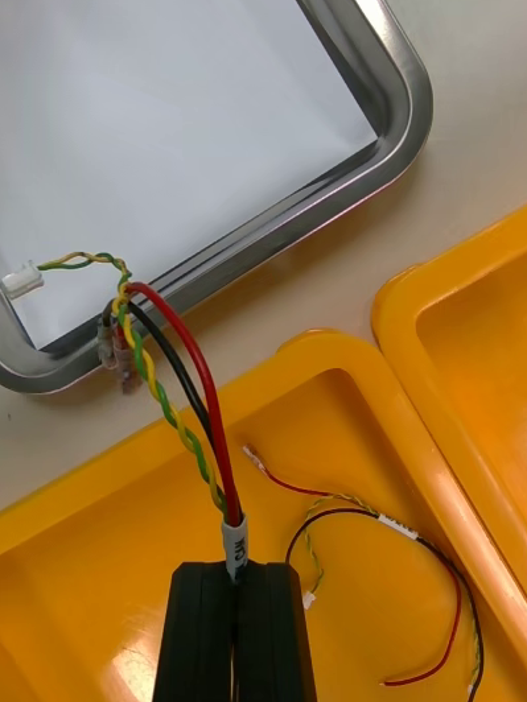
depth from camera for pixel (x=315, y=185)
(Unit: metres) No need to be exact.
0.26
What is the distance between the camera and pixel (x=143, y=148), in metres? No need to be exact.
0.26
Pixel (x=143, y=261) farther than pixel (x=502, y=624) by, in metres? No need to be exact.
0.04
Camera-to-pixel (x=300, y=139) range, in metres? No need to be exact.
0.26
